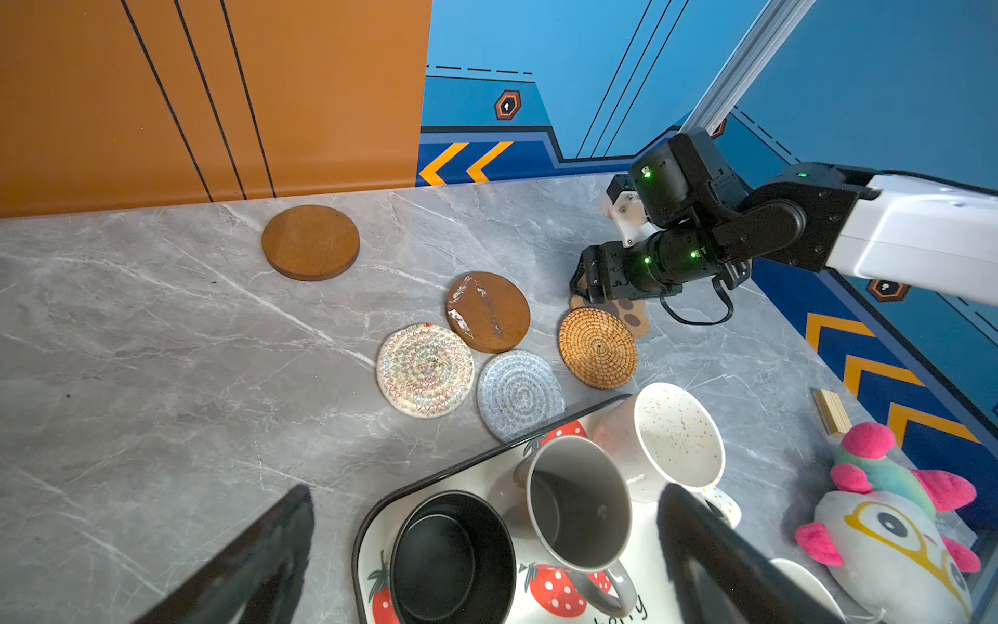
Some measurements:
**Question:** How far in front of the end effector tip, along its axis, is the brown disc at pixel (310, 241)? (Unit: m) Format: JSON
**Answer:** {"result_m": 0.357}

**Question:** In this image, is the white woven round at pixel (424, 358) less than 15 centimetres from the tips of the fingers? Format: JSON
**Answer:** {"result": false}

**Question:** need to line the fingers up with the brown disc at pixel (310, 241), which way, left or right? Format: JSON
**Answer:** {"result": "left"}

